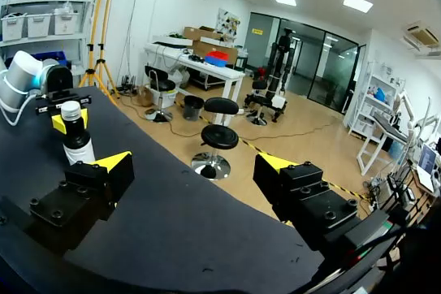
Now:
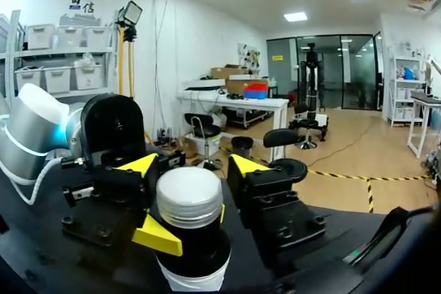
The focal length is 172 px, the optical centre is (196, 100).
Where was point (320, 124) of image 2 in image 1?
[275, 105]
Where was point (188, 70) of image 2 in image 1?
[161, 25]
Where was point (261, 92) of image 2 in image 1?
[221, 60]
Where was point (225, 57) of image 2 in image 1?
[203, 18]
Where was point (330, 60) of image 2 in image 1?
[309, 50]
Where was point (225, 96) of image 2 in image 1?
[187, 56]
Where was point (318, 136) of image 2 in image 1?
[271, 115]
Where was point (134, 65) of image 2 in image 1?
[110, 14]
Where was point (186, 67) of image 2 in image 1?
[160, 21]
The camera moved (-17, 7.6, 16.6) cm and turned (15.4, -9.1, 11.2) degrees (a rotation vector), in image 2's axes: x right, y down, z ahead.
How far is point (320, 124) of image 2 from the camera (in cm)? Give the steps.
In image 1: (275, 105)
Lens distortion: too large to triangulate
Depth by eye ≈ 216.8 cm
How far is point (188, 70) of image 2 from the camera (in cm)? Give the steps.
In image 1: (161, 25)
Lens distortion: too large to triangulate
Depth by eye ≈ 291.0 cm
